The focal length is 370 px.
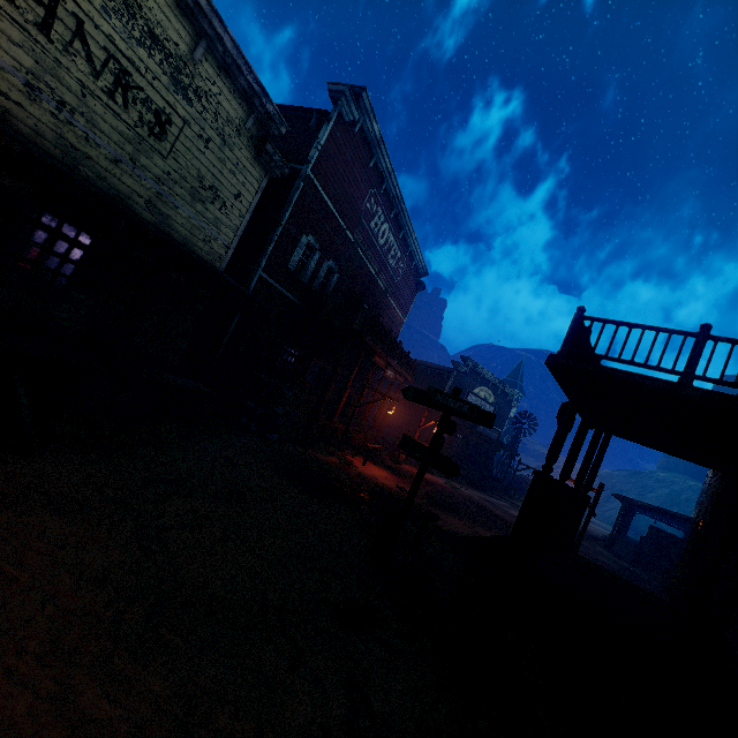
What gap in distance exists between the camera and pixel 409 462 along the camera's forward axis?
22562 mm

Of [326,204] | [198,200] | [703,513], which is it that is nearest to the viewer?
[198,200]

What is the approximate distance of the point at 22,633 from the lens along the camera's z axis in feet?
8.70

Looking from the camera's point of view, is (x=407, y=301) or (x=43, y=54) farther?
(x=407, y=301)

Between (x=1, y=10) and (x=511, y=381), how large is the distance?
6107 cm

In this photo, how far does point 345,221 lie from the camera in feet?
53.0

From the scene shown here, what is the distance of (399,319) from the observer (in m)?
26.7

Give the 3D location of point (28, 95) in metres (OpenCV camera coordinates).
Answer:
(-5.81, -4.67, 6.29)

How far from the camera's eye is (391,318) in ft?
82.5

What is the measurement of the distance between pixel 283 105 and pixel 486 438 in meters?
25.4

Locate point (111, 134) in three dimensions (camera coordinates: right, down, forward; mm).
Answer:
(-5257, -4787, 7527)

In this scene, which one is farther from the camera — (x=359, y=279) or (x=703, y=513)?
(x=359, y=279)

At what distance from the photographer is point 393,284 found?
76.6 ft

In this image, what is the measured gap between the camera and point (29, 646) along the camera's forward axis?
8.50 ft

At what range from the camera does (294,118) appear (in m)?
13.6

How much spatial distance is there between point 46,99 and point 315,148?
26.5ft

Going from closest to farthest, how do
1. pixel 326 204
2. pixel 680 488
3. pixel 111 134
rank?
pixel 111 134 → pixel 326 204 → pixel 680 488

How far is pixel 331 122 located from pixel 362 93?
1.82 m

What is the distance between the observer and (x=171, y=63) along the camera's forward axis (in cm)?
800

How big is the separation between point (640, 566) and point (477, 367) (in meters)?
16.6

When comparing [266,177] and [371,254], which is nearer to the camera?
[266,177]

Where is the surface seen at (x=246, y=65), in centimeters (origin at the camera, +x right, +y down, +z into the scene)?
(-305, -754, 916)

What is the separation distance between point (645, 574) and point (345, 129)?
1072 inches
